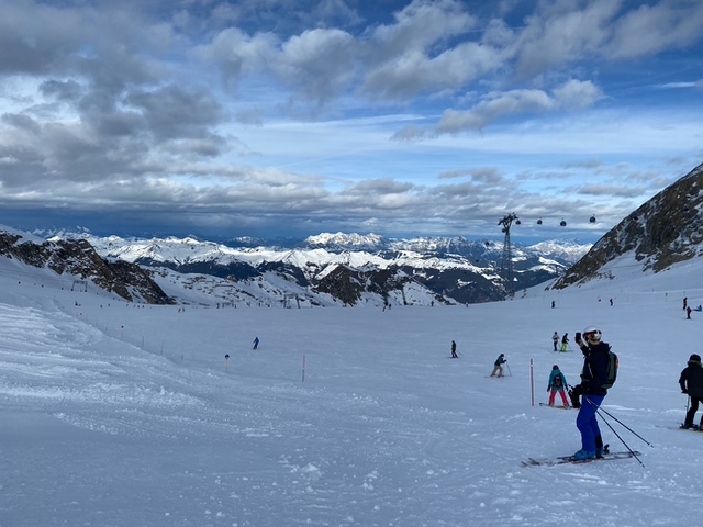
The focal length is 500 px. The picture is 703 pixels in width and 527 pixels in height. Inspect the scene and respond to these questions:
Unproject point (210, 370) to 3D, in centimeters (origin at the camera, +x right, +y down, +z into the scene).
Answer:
(-667, 506, 2366)

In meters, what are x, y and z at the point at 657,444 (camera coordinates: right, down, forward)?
(6.33, 3.74, 10.36)

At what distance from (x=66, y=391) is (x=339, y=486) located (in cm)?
1111

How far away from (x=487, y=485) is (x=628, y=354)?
83.1 feet

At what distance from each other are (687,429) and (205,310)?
6980 cm

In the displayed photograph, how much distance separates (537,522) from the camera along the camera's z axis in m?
6.32

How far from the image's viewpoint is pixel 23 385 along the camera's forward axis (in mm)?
14961

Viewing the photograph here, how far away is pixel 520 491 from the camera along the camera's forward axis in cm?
738

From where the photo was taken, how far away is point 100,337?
105 ft

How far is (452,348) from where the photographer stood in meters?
32.2

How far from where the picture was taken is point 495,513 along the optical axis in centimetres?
660

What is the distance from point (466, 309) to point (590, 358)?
6214cm

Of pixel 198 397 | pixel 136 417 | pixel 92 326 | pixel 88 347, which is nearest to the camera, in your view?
pixel 136 417

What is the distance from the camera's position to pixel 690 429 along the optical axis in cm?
1184

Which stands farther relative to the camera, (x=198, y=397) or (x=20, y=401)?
(x=198, y=397)

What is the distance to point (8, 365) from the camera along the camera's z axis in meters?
18.1

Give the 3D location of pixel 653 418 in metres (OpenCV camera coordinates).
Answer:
(8.31, 4.28, 13.80)

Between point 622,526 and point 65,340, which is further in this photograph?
point 65,340

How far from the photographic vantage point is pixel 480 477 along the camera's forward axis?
8062 mm

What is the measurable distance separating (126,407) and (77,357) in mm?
10483

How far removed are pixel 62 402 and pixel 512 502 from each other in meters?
11.9

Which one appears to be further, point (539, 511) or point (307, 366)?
point (307, 366)

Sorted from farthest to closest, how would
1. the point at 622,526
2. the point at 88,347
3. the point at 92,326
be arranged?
the point at 92,326, the point at 88,347, the point at 622,526
